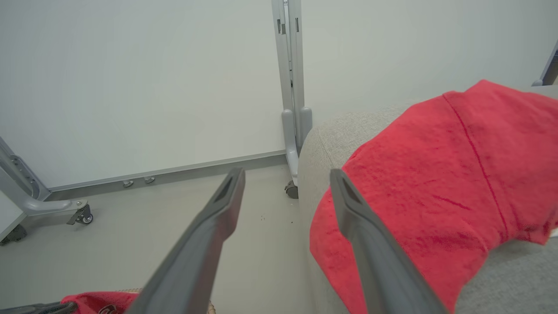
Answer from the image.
The spot at (97, 283) appears at a camera distance of 540 millimeters.
From where the picture was taken, the spot at (382, 42) is about 654 millimeters away.
In this image, the depth of the spot at (46, 273) is roughly 579 millimeters.
Looking through the camera, the spot at (68, 223) is about 674 millimeters away.
The photo places the spot at (310, 117) at a depth of 752 millimeters.
The estimated distance from the spot at (382, 42) to the spot at (60, 151) is 1143 millimeters.
Measured from the camera, the spot at (85, 143) is 721 millimeters away.
The camera is separated from the spot at (60, 151) by 725 millimeters.
